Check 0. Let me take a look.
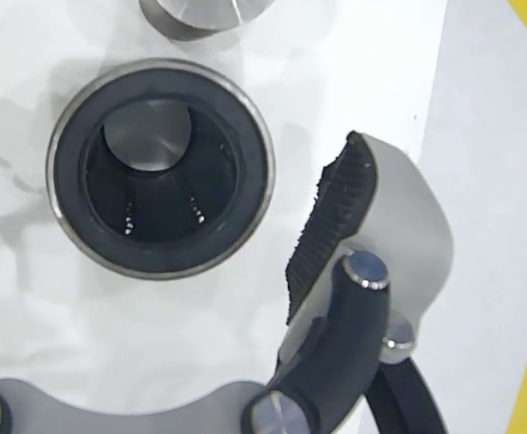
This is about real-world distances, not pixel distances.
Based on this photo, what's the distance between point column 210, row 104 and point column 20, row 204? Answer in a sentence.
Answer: As the crow flies, point column 210, row 104 to point column 20, row 204 is 3.7 in.
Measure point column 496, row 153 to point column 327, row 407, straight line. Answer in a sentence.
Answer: The vector from point column 496, row 153 to point column 327, row 407 has a length of 36.4 in.
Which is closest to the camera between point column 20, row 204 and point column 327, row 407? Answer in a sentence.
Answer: Looking at point column 20, row 204 and point column 327, row 407, the camera sits closer to point column 327, row 407.
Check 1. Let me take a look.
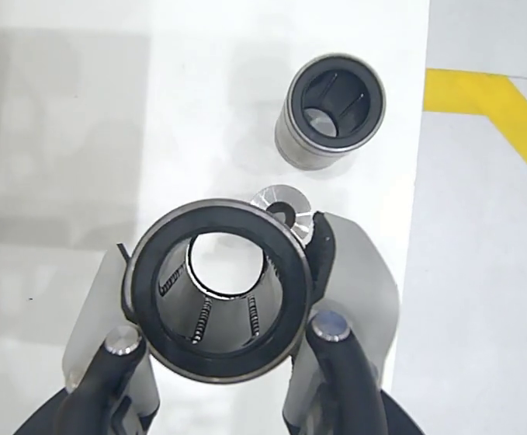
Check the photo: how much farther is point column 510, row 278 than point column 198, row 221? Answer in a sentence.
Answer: Along the optical axis, point column 510, row 278 is offset behind point column 198, row 221 by 29.3 in.
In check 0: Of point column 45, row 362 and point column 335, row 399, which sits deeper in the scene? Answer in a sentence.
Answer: Out of point column 45, row 362 and point column 335, row 399, the one further from the camera is point column 45, row 362.
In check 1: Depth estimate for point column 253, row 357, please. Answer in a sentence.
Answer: The distance from the camera to point column 253, row 357 is 3.8 in.
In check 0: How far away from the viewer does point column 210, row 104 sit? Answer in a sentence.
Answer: Looking through the camera, point column 210, row 104 is about 3.9 in away.
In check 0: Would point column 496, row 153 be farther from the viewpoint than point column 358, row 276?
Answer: Yes
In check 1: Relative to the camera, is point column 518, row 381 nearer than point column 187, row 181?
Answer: No
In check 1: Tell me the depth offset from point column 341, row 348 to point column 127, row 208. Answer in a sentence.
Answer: Taking point column 341, row 348 as the reference, point column 127, row 208 is farther away by 7.1 in.
